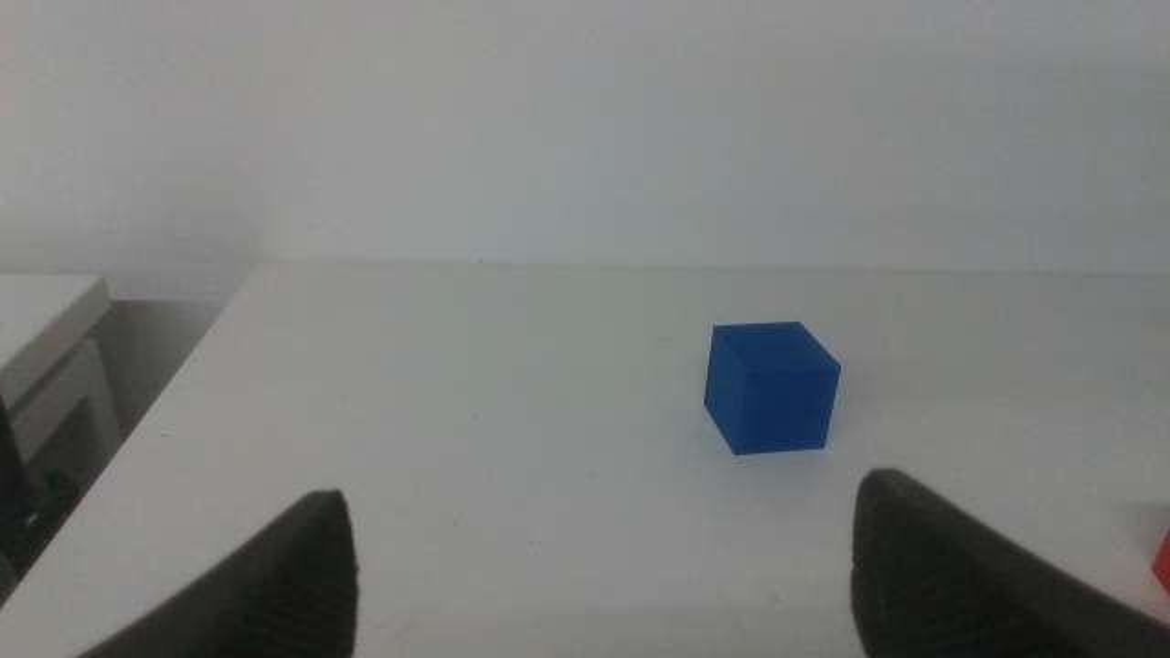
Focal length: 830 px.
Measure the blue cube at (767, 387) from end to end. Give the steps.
Physical size ≈ 7.4 cm
Opposite edges: (705, 391), (835, 384)
Size in the image = sqrt((835 - 705)^2 + (391 - 384)^2) = 130 px
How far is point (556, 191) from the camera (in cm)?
64.2
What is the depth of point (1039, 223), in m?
0.67
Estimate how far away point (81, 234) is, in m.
0.65
